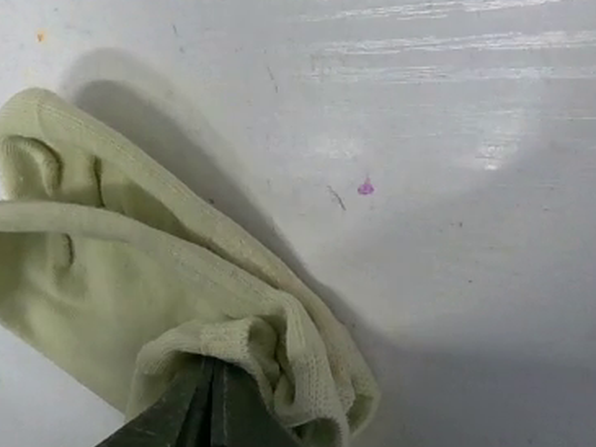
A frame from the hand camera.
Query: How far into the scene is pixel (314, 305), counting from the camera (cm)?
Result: 12.7
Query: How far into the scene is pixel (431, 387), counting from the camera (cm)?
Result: 12.0
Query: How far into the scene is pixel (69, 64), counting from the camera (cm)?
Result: 15.6
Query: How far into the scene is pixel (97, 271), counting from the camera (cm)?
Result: 16.0
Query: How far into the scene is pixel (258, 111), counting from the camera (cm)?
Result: 12.3
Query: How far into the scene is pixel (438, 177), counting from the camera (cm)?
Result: 10.4
